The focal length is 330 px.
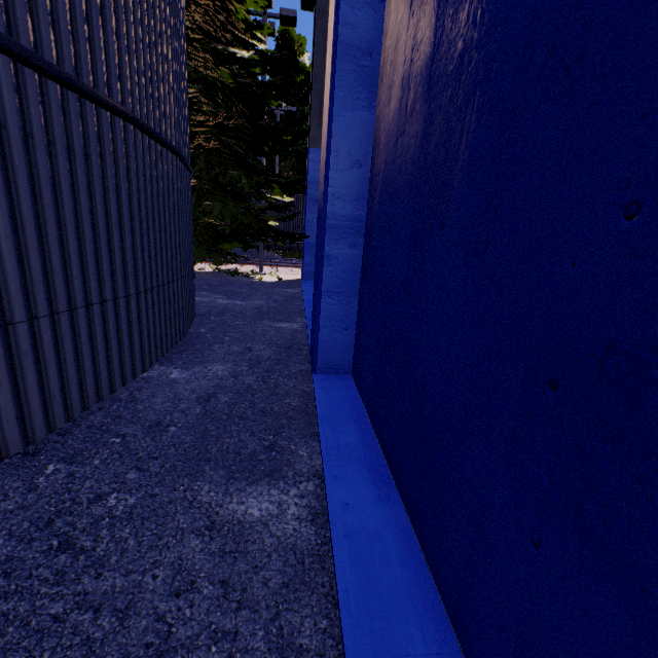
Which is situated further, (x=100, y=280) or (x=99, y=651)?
(x=100, y=280)

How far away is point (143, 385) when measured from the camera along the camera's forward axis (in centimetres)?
369

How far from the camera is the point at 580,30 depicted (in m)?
0.93

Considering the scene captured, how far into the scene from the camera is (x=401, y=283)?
2.41 metres

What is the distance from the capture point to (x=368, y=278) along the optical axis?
349 cm

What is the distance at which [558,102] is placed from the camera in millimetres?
1001

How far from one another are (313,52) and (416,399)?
559 inches

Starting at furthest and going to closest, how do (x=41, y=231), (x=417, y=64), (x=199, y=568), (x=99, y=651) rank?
(x=41, y=231) > (x=417, y=64) > (x=199, y=568) > (x=99, y=651)

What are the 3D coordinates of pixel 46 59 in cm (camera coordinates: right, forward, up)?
(-209, 244, 200)

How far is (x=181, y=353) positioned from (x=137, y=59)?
3445mm

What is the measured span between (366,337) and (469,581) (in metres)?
2.32

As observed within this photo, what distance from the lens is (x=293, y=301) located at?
9.18 meters

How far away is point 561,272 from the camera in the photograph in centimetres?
96

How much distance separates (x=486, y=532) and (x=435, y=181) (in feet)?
5.71

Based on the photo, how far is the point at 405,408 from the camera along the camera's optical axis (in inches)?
87.0

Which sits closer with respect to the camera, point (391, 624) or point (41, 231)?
point (391, 624)

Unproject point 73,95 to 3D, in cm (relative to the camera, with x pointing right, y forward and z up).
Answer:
(-209, 269, 191)

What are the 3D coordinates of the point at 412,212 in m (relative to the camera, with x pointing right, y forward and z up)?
(0.57, 2.23, 0.79)

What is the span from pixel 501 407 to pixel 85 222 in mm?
3501

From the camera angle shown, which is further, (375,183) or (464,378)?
(375,183)

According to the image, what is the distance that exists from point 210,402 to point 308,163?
11.7m

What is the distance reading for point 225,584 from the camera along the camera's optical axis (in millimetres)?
1655

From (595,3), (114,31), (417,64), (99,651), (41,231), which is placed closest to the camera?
(595,3)
